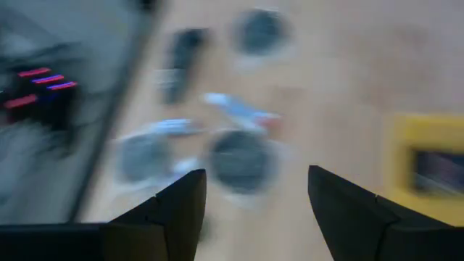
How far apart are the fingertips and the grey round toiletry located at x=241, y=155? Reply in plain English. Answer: Distance from the fingertips to the grey round toiletry located at x=241, y=155: 8.3 inches.
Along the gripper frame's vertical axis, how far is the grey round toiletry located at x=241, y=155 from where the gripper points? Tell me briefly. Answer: Shift 3.2 inches down.
